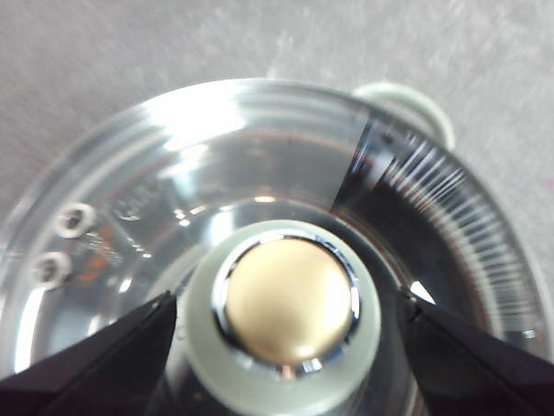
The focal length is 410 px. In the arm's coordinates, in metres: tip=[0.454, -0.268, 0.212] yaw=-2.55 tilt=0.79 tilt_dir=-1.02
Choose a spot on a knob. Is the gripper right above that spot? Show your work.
Knob: at (284, 314)
Where the gripper would land: (286, 302)
Error right in the picture ~ -0.001 m
Error up in the picture ~ -0.004 m
Picture right, in the arm's axes = (cos(yaw), sin(yaw)) = (cos(-2.55), sin(-2.55)) = (-0.830, -0.558)
Picture up, in the arm's axes = (-sin(yaw), cos(yaw)) = (0.558, -0.830)
Move = error right * picture right + error up * picture up = -0.001 * (-0.830, -0.558) + (-0.004) * (0.558, -0.830) = (-0.001, 0.004) m
New position = tip + move = (0.454, -0.268) + (-0.001, 0.004) = (0.453, -0.264) m
Distance to move = sqrt((-0.001)**2 + 0.004**2) = 0.004 m
Lined up (within 0.02 m)? 0.004 < 0.02, so yes
